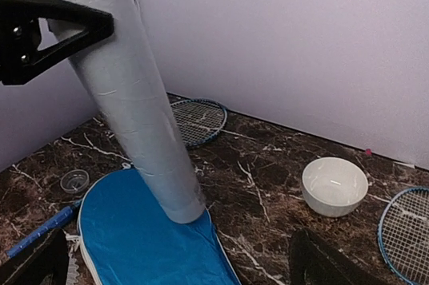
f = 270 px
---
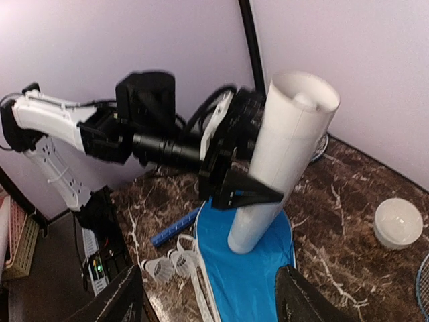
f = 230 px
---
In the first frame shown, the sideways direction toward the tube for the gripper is left.
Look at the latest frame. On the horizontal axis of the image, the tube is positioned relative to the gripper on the right.
